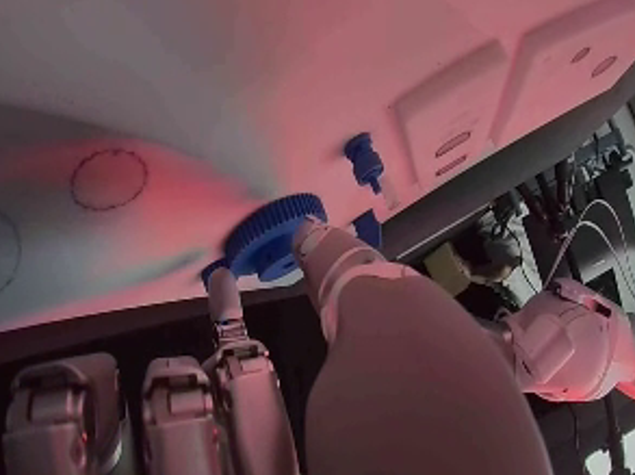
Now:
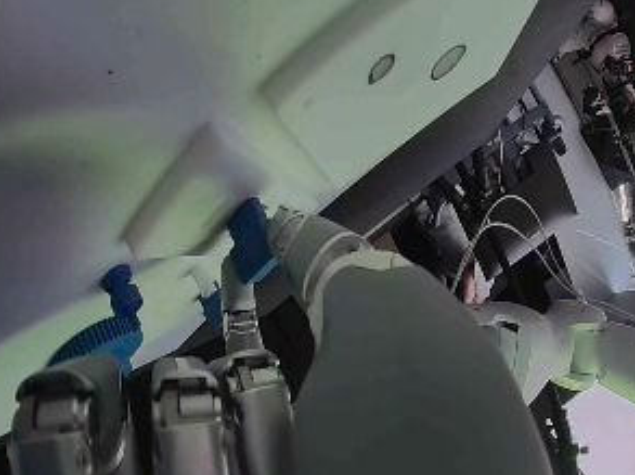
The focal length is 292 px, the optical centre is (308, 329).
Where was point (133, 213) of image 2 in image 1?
[419, 83]
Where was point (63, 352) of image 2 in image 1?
[268, 209]
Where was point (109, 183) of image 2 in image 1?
[438, 42]
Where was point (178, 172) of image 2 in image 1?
[468, 66]
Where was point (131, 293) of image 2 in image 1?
[378, 159]
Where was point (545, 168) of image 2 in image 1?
[613, 196]
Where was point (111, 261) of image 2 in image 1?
[371, 122]
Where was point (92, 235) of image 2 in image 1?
[393, 80]
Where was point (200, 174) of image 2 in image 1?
[482, 76]
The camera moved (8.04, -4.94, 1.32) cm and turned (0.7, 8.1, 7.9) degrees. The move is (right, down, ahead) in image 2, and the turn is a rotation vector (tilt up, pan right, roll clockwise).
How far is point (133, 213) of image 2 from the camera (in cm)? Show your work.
Match in image 1: (419, 83)
Lens distortion: too large to triangulate
Depth ≈ 8.9 cm
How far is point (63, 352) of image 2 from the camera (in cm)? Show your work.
Match in image 1: (268, 209)
Lens distortion: too large to triangulate
Depth ≈ 11.8 cm
